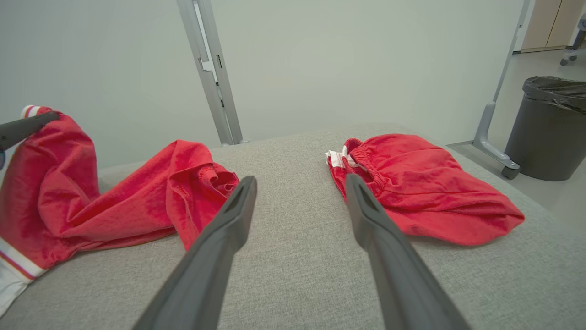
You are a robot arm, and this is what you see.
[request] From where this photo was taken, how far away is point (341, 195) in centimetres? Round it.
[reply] 28 cm
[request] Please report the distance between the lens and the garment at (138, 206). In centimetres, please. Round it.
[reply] 23 cm
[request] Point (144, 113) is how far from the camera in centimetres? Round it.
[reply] 66 cm
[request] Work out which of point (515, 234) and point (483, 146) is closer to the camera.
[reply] Point (515, 234)
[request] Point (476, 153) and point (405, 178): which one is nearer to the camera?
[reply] Point (405, 178)
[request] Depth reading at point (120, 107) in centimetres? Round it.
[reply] 64 cm
